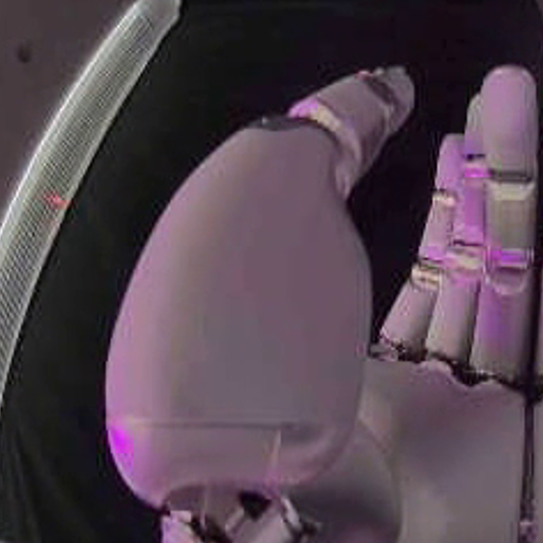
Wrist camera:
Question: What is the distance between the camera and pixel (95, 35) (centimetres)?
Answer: 105.2 cm.

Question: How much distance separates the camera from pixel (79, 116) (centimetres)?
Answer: 102.3 cm.

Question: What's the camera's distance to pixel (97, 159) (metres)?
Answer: 1.058 m.

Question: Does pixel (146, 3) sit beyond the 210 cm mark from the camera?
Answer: No.

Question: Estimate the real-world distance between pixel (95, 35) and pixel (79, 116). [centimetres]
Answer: 29.0 cm.

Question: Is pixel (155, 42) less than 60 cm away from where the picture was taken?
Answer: No.

